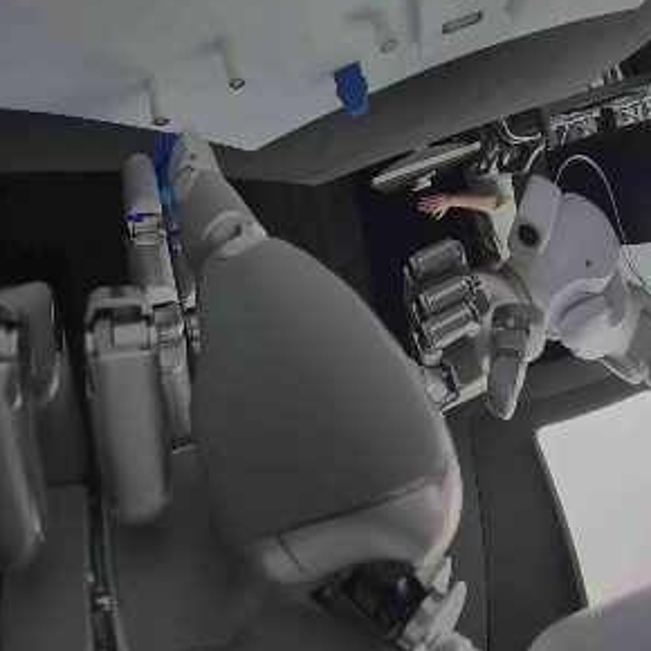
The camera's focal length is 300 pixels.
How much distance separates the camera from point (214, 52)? Its depth is about 4.1 inches.
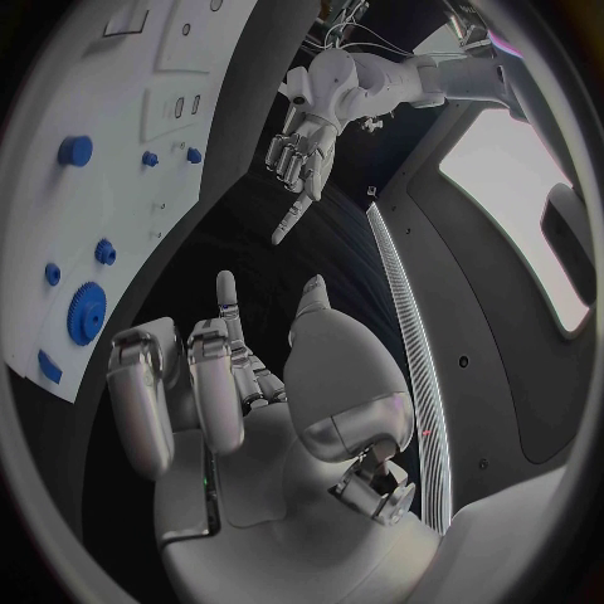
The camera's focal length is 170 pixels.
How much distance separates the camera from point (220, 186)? Its depth is about 17.8 inches.
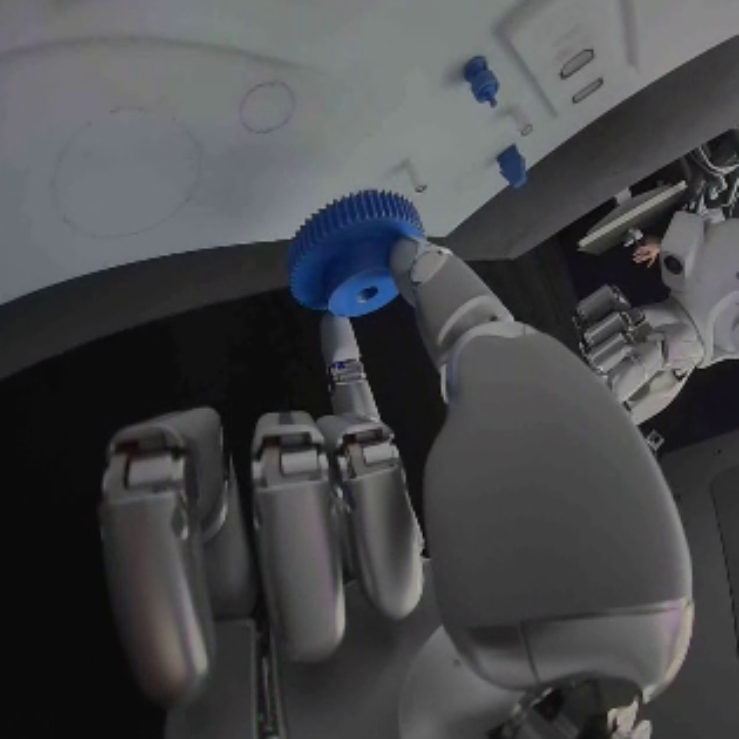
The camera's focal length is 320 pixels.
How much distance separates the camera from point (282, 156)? Its depth is about 5.5 inches.
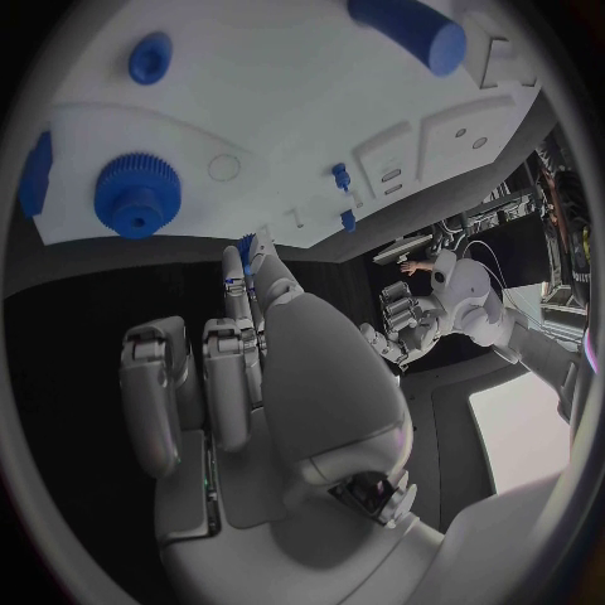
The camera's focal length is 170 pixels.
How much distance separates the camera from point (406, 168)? Its depth is about 5.6 inches.
